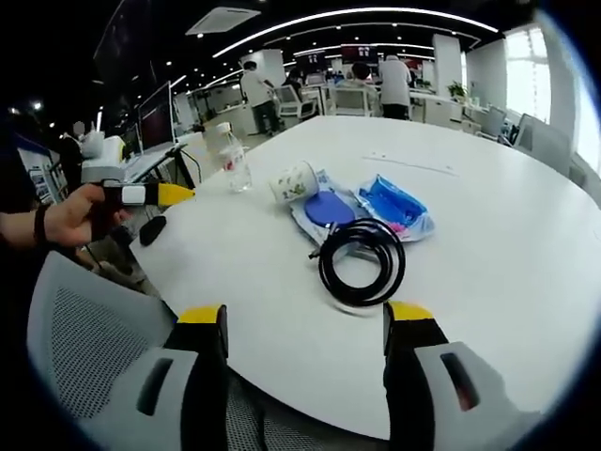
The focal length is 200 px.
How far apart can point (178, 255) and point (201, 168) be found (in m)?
1.897

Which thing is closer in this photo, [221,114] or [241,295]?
[241,295]

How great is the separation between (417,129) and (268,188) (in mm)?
752

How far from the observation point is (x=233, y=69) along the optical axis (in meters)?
4.331

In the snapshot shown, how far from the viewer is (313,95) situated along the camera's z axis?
3.093 meters

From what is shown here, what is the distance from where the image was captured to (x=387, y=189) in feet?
1.060

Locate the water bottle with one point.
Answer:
(232, 156)

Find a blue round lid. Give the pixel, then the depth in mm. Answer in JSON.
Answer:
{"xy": [331, 207], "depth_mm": 357}

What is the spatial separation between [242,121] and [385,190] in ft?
14.734

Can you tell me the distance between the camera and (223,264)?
30.5 centimetres

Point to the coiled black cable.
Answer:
(363,260)

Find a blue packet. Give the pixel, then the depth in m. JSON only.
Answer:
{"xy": [394, 205], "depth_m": 0.312}

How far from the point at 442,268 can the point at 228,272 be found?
32.3cm

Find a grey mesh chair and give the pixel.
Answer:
[84,348]

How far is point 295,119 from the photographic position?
3.056 meters

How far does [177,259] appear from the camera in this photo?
32.8 cm

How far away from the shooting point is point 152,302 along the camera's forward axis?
0.240 meters

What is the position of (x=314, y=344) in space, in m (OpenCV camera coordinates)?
(0.011, 0.135, 0.191)

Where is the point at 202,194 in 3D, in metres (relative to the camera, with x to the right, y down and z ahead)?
(-0.295, -0.082, 0.523)

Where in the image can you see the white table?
[507,254]

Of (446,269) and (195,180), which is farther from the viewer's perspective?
(195,180)

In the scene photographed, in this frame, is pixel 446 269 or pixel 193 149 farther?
pixel 193 149

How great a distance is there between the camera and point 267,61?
13.693 ft
